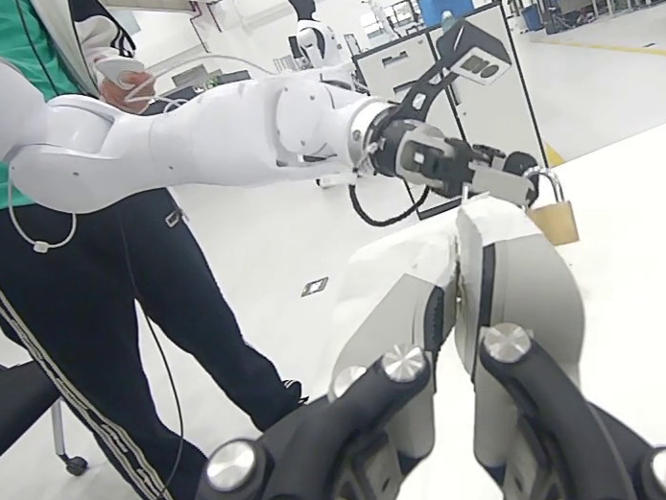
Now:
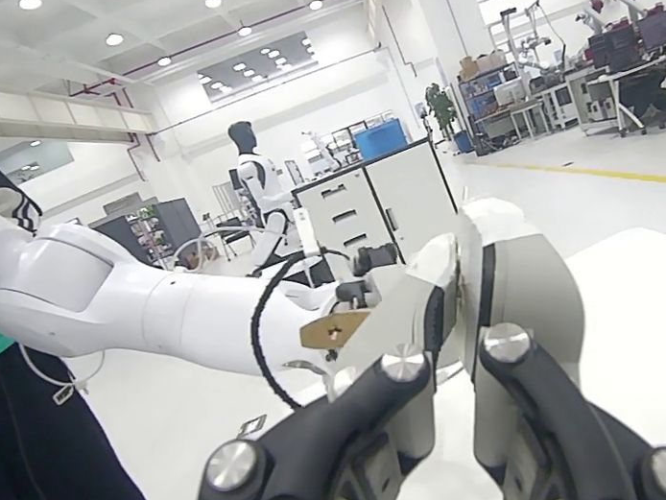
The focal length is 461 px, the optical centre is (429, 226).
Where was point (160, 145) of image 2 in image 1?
[221, 15]
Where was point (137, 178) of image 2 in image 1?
[201, 49]
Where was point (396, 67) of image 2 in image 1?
out of view
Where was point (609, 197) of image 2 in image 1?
out of view
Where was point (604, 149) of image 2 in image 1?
out of view
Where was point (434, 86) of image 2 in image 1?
out of view
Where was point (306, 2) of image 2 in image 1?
out of view
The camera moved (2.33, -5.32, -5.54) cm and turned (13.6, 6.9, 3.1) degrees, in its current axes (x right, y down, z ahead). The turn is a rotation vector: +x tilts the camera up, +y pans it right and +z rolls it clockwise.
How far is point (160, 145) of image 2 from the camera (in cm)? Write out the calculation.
Match in image 1: (221, 15)
Lens distortion: too large to triangulate
Depth by eye: about 597.2 cm
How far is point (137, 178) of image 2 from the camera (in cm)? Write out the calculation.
Match in image 1: (201, 49)
Lens distortion: too large to triangulate
Depth by eye: about 600.3 cm
